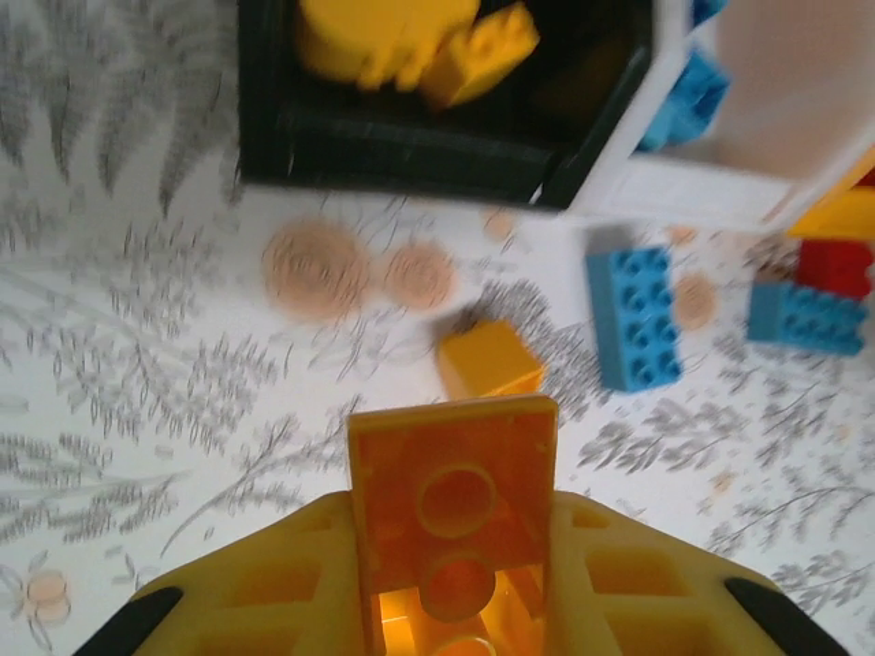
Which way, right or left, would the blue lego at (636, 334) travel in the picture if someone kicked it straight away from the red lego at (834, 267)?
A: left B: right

A

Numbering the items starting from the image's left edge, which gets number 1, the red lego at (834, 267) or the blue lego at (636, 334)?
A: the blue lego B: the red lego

A

